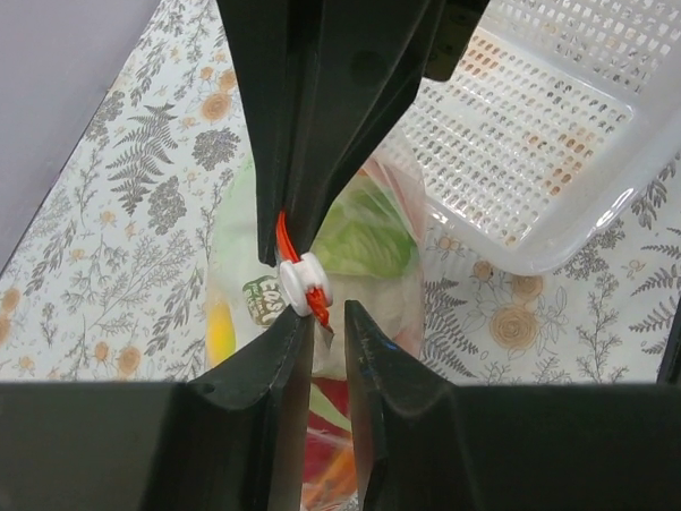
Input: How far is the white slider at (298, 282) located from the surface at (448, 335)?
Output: 30.8 centimeters
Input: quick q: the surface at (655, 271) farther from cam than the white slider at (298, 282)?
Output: Yes
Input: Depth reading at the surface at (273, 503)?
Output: 7.0 centimeters
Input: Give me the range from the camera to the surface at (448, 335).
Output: 40.7 centimeters
